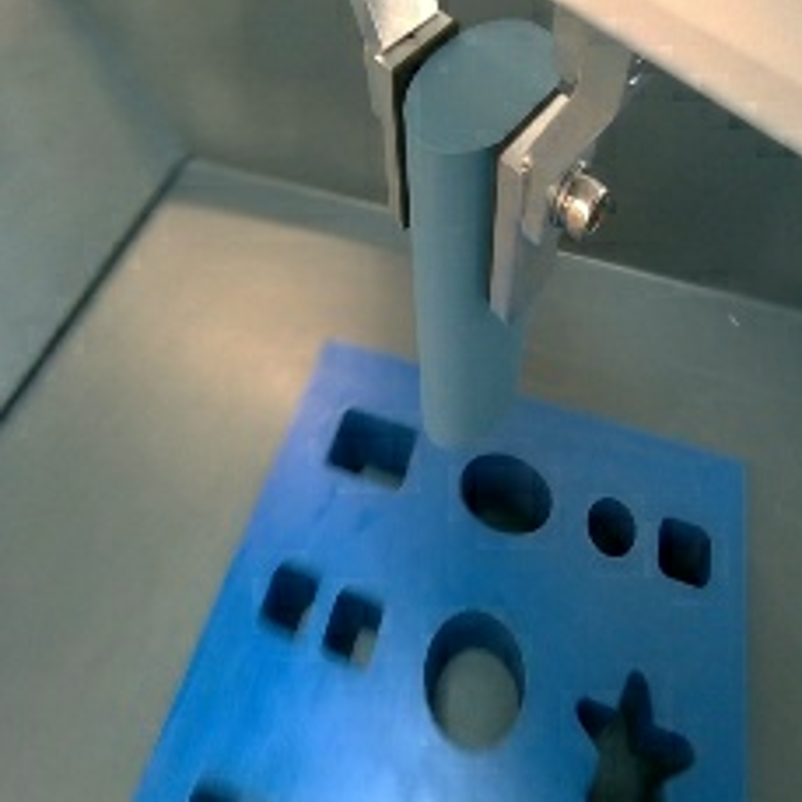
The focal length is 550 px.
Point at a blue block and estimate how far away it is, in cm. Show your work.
Position in the image: (593, 562)
Opposite edges: (229, 572), (744, 572)
Size in pixels = 744 - 229 = 515 px
Physical size: about 23.6 cm
Distance = focal length * physical size / size in pixels = 550 * 23.6 / 515 = 25.2 cm
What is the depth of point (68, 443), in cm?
35.7
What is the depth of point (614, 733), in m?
0.24
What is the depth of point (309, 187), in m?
0.46
